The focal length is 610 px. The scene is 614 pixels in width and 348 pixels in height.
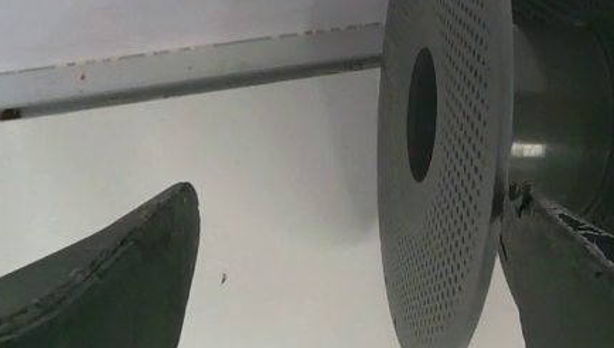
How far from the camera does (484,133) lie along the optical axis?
0.508 feet

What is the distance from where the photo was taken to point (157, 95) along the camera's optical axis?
348mm

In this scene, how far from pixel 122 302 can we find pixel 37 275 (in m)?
0.01

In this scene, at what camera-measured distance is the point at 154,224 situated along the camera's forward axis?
4.72 inches

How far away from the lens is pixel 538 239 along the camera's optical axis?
118 millimetres

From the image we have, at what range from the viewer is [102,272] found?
0.10 meters

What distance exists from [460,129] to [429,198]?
0.04 metres

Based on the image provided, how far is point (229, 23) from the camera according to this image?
0.33m

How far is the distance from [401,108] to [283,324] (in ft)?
0.45

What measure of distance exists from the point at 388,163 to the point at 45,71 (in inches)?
8.00

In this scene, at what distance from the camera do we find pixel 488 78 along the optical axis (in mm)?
152

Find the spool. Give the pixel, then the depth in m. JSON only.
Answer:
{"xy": [447, 109], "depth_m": 0.183}

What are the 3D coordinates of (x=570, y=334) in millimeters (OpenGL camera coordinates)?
(45, -27, -101)

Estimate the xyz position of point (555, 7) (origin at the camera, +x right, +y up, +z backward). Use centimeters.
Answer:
(10.5, 7.0, -24.4)

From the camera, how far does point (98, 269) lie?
9.7 centimetres

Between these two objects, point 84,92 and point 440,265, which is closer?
point 440,265

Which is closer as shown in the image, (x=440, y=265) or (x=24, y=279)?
(x=24, y=279)
